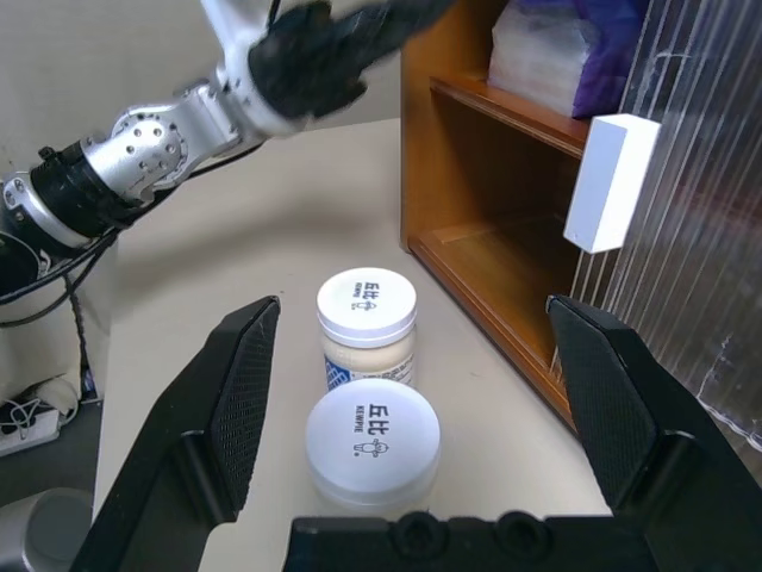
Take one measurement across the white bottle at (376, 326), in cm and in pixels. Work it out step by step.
Real size ≈ 4.8 cm
Opposite edges: (322, 330), (414, 324)
Size in the image = √((414 - 322)² + (330 - 324)²) = 92 px
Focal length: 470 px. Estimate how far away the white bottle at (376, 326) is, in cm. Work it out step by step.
Distance = focal length × real size / size in the image = 470 × 4.8 / 92 = 24.5 cm
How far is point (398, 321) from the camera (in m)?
0.237
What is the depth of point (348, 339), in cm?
23.9
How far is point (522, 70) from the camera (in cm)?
29.9
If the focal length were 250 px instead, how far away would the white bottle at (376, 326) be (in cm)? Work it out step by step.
Distance = focal length × real size / size in the image = 250 × 4.8 / 92 = 13.0 cm
